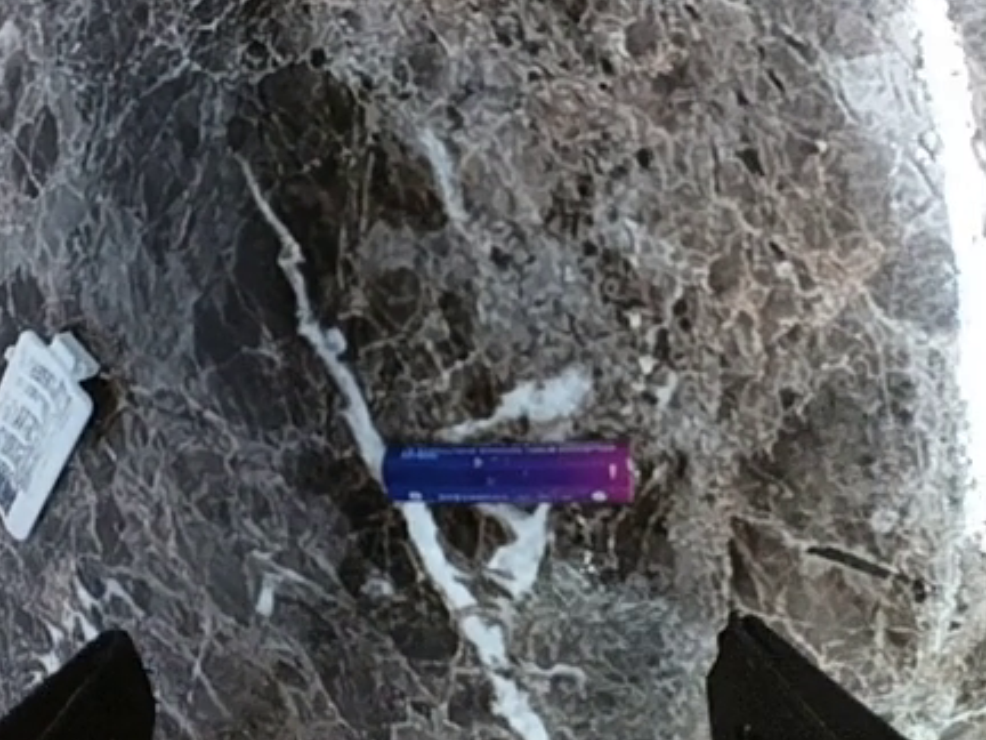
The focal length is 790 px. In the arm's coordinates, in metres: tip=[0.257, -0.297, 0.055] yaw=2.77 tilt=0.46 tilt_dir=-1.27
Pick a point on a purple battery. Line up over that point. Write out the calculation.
Purple battery: pixel (574, 471)
Spot straight below the gripper: (502, 544)
Gap right in the picture ≈ 0.013 m
Gap up in the picture ≈ 0.016 m
Picture right, in the arm's axes = (cos(yaw), sin(yaw)) = (cos(2.77), sin(2.77)) = (-0.932, 0.363)
Picture up, in the arm's axes = (-sin(yaw), cos(yaw)) = (-0.363, -0.932)
Move = gap right × picture right + gap up × picture up = 0.013 × (-0.932, 0.363) + 0.016 × (-0.363, -0.932) = (-0.018, -0.010) m
Goal = tip + move = (0.257, -0.297) + (-0.018, -0.010) = (0.239, -0.307) m
Distance to move = √((-0.018)² + (-0.010)²) = 0.021 m
Lined up to begin with (within 0.02 m)? 0.021 ≥ 0.02, so no
